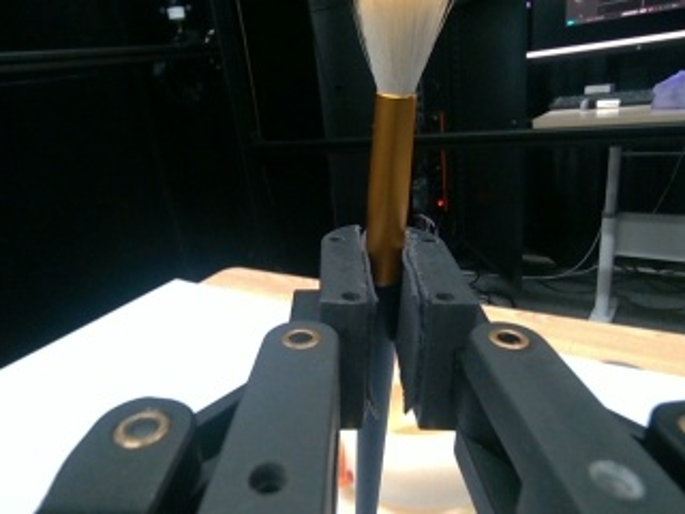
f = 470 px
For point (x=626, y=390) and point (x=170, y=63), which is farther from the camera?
point (x=170, y=63)

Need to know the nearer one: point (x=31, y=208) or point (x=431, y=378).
point (x=431, y=378)

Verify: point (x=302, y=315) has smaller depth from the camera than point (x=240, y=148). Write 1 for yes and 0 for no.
1

